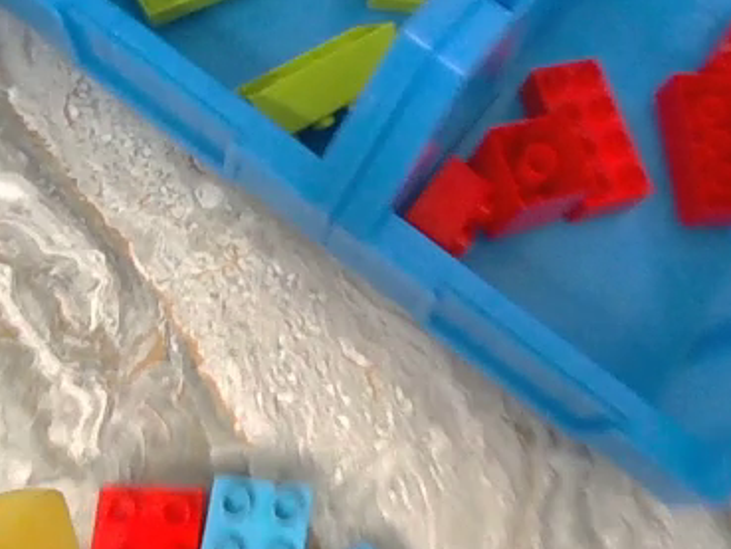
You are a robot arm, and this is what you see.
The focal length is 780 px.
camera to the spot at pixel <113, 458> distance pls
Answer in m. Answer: ~0.271 m
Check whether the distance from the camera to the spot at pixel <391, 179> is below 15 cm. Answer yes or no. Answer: No
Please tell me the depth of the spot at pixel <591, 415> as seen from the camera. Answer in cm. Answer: ~25.2 cm
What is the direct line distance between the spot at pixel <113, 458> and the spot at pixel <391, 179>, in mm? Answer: ~135 mm
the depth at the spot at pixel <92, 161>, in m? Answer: ~0.298 m
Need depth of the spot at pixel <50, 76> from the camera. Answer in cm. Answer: ~30.5 cm
